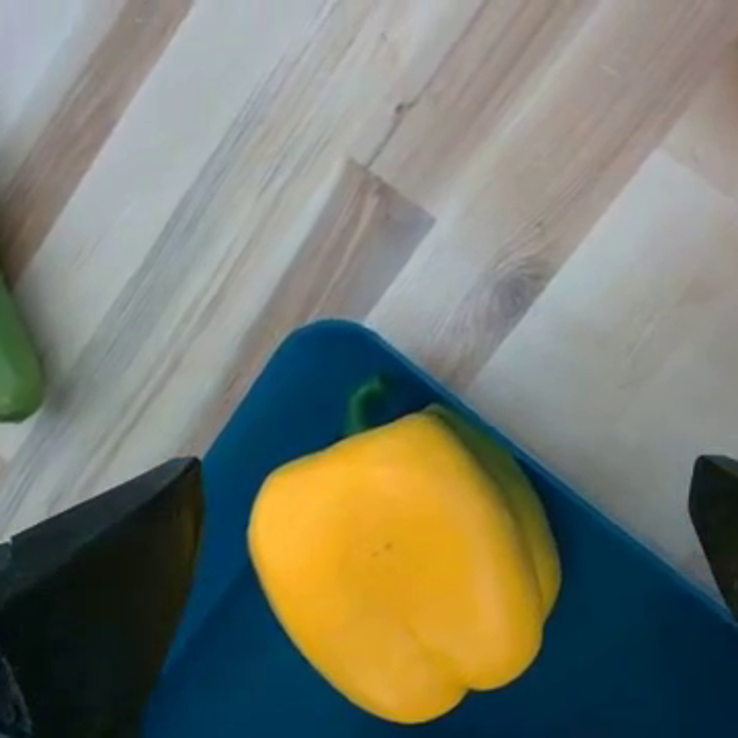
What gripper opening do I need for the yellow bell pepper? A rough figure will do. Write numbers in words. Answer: Three inches
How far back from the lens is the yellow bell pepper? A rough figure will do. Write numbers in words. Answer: Six inches
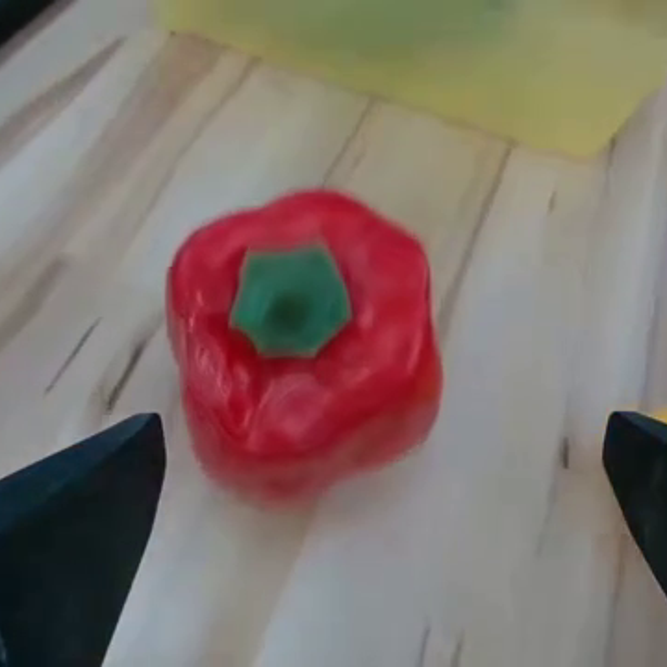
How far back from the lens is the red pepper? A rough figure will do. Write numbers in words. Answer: Six inches
